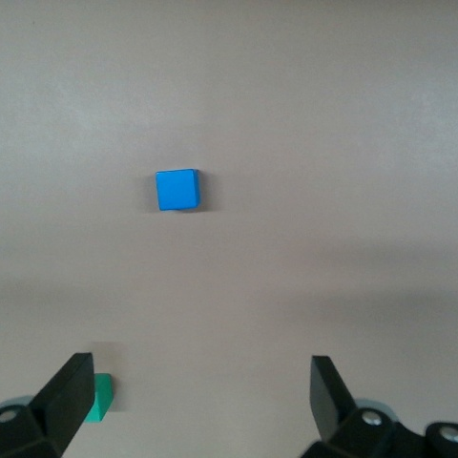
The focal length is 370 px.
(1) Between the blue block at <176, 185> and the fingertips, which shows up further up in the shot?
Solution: In the shot, the blue block at <176, 185> appears further up.
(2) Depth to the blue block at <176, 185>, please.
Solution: I'd say 18.6 inches.
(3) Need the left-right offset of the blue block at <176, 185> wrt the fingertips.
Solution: 2.2 inches left.
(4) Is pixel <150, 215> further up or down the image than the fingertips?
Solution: In the image, pixel <150, 215> appears further up.
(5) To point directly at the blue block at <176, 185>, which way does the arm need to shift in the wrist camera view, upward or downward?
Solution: Up from the camera's view.
